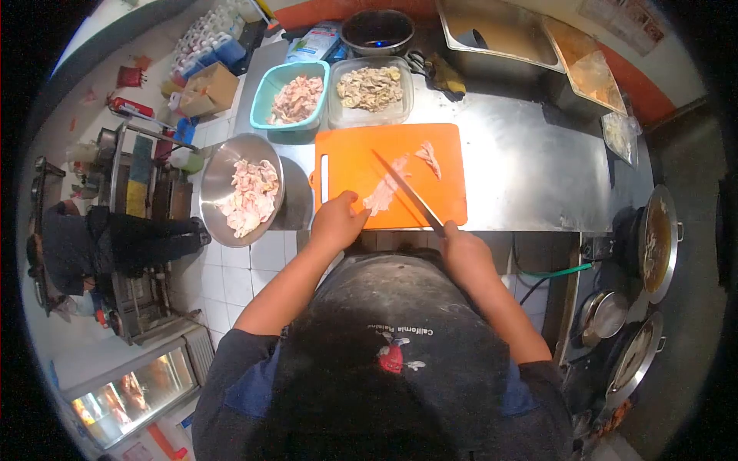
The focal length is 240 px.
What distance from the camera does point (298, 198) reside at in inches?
22.00

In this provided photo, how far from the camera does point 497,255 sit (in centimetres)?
124.6

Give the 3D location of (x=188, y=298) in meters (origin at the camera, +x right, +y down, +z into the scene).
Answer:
(-1.660, 0.591, 1.522)

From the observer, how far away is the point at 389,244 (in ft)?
4.423

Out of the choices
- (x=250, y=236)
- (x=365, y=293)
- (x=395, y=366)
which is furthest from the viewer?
(x=250, y=236)

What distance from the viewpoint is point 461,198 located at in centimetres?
50.5

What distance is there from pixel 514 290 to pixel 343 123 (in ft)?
4.361

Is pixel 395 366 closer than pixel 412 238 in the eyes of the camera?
Yes

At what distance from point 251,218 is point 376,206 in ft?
1.013

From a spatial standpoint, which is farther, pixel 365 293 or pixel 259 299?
pixel 259 299

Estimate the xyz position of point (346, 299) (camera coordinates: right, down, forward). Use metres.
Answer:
(-0.042, 0.095, 0.321)

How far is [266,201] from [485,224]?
0.534 metres

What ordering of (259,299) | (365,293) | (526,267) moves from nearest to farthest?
(365,293), (259,299), (526,267)

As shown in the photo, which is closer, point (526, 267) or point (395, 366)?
point (395, 366)

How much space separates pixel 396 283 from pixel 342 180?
11.41 inches

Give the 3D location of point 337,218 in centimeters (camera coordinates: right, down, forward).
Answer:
(-7.3, -2.6, 43.8)

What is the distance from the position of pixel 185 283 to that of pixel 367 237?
1.675m

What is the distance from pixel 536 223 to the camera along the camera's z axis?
1.581ft

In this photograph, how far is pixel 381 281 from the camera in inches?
14.01

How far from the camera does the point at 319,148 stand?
53.7 centimetres

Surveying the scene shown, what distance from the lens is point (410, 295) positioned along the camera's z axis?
31.6 centimetres

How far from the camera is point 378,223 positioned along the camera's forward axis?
20.46 inches

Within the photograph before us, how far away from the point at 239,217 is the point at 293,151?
0.223 metres
